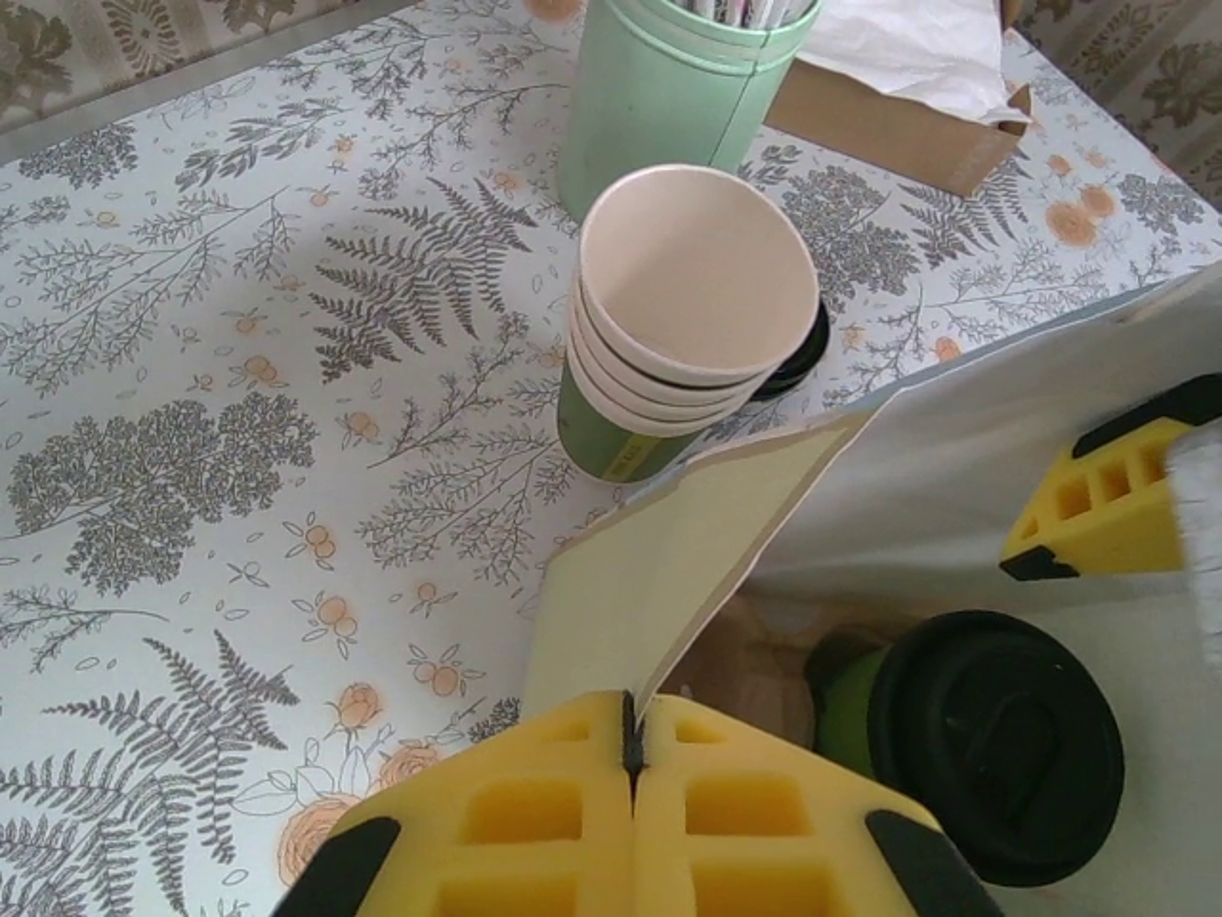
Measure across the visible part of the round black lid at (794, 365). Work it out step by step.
Real size ≈ 5.6 cm
Edge pixels: (770, 399), (829, 317)
Size in the image = √((829 − 770)² + (399 − 317)²) = 101 px
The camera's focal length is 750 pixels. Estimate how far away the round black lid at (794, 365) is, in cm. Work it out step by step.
Depth = focal length × real size / size in the image = 750 × 5.6 / 101 = 41.6 cm
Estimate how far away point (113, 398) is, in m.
0.36
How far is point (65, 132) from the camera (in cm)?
41.6
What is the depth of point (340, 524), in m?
0.36
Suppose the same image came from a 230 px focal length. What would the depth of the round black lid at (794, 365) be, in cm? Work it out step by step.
Depth = focal length × real size / size in the image = 230 × 5.6 / 101 = 12.8 cm
